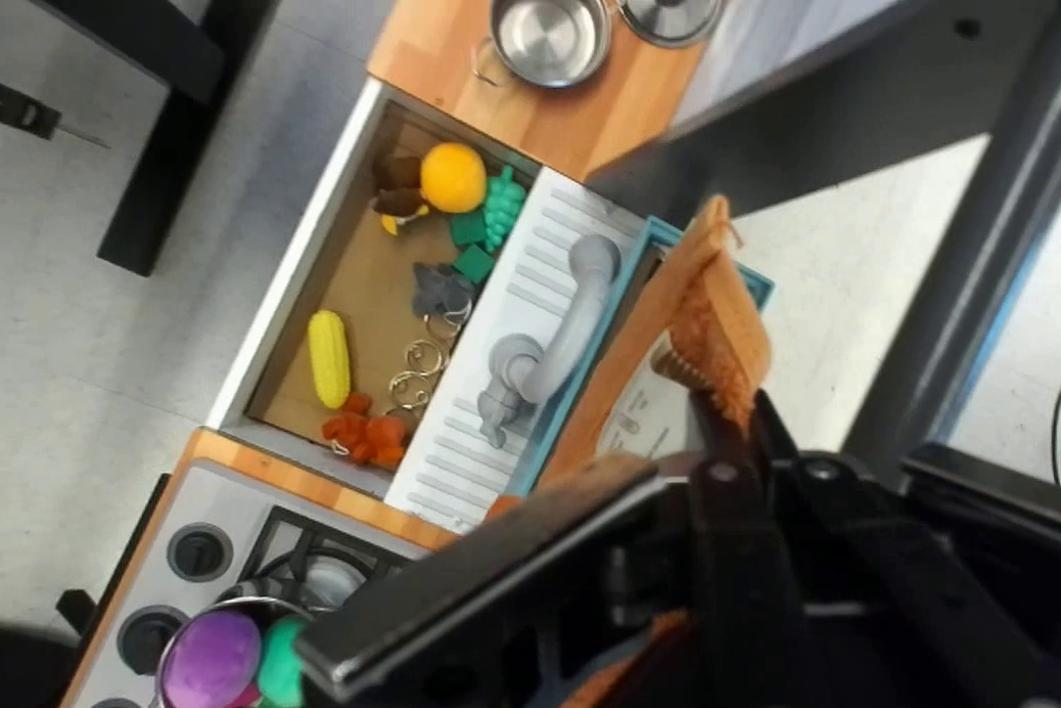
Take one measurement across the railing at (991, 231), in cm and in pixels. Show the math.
Real span ≈ 2.0 cm
Edge pixels: (954, 213), (1031, 251)
Apparent span = √((1031 − 954)² + (251 − 213)²) = 86 px
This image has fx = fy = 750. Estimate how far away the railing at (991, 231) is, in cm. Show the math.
Depth = focal length × real span / apparent span = 750 × 2.0 / 86 = 17.4 cm
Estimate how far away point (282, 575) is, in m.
0.591
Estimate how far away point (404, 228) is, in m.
0.686
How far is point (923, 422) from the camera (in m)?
0.180
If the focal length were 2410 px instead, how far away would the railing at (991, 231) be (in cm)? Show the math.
Depth = focal length × real span / apparent span = 2410 × 2.0 / 86 = 56.0 cm
